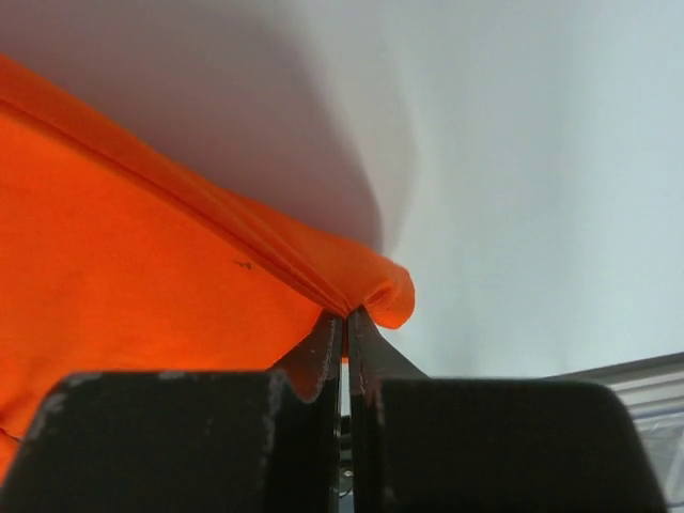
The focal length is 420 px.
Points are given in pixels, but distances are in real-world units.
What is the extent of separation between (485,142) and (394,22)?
83 mm

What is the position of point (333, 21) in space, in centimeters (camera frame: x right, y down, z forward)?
(-0.8, -12.3, 19.8)

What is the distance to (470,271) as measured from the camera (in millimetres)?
298

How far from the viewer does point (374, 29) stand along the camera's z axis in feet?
0.656

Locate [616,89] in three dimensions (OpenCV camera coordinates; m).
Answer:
(0.144, -0.101, 0.220)

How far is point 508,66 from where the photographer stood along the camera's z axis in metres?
0.212

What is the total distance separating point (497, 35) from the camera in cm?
20.3

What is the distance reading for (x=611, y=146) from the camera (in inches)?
9.42

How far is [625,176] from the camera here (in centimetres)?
25.2

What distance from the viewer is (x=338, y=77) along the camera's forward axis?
8.40 inches

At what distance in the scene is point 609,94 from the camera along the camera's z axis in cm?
22.1

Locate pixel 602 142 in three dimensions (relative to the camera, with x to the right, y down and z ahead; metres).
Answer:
(0.147, -0.077, 0.238)

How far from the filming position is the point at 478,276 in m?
0.300
